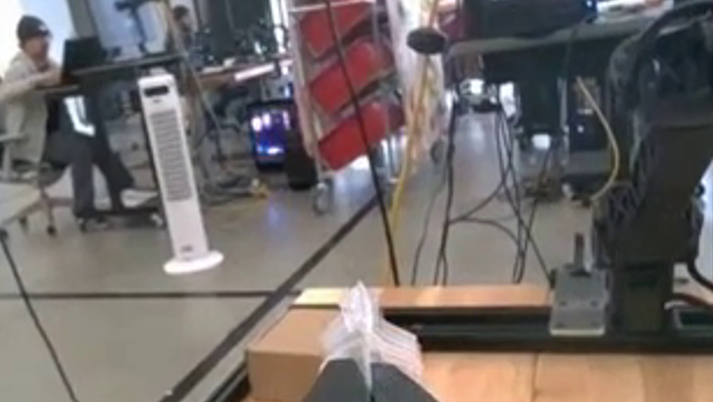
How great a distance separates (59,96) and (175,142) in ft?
4.006

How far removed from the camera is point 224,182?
454.9cm

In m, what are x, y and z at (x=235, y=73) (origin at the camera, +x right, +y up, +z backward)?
(-0.735, 0.763, -4.580)

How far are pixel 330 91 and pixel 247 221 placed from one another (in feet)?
2.956

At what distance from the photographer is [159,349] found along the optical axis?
2704 millimetres

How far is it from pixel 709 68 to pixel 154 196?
166.02 inches

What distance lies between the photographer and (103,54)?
4.349 metres

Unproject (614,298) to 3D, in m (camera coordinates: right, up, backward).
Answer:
(0.242, -0.093, -0.724)

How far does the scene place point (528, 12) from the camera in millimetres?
1054

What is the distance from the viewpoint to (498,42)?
3.580ft

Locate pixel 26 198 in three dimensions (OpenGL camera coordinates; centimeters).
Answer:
(-213.9, 1.8, -474.3)

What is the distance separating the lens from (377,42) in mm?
3745

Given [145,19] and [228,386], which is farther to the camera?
[145,19]

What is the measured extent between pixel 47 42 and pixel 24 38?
0.431 feet

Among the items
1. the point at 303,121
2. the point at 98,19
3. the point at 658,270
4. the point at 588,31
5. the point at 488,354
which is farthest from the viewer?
the point at 98,19

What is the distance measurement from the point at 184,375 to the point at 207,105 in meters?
2.347

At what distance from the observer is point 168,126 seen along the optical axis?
3493 mm

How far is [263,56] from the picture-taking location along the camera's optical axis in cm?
475.4

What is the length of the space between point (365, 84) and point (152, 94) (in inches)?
43.05

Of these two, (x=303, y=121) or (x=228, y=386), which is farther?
(x=303, y=121)

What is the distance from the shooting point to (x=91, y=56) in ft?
14.253

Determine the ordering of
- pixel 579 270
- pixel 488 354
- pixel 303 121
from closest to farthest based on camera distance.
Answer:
1. pixel 488 354
2. pixel 579 270
3. pixel 303 121

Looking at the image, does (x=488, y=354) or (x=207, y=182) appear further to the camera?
(x=207, y=182)
